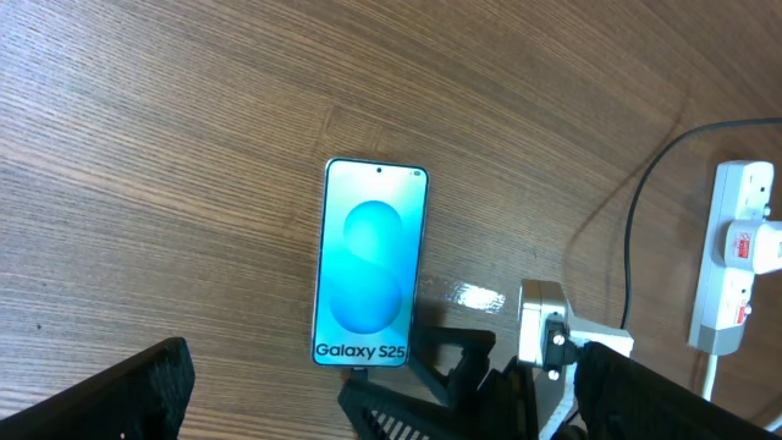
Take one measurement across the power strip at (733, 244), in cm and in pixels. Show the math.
Real size: about 20.1 cm
Endpoints: (714, 353), (748, 162)
Apparent size = sqrt((748 - 714)^2 + (353 - 162)^2) = 194 px
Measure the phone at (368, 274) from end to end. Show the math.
Real size: about 14.4 cm
Endpoints: (361, 365), (378, 163)
Apparent size = sqrt((378 - 361)^2 + (365 - 163)^2) = 203 px
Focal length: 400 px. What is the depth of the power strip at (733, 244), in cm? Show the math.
Depth = focal length * real size / apparent size = 400 * 20.1 / 194 = 41.4 cm
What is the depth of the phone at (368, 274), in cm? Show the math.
Depth = focal length * real size / apparent size = 400 * 14.4 / 203 = 28.4 cm
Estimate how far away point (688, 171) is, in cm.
39.0
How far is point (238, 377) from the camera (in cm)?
26.8
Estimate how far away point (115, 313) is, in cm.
23.6
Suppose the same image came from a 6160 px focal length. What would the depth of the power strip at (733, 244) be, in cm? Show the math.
Depth = focal length * real size / apparent size = 6160 * 20.1 / 194 = 638.2 cm
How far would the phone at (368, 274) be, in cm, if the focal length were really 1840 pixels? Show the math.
Depth = focal length * real size / apparent size = 1840 * 14.4 / 203 = 130.5 cm
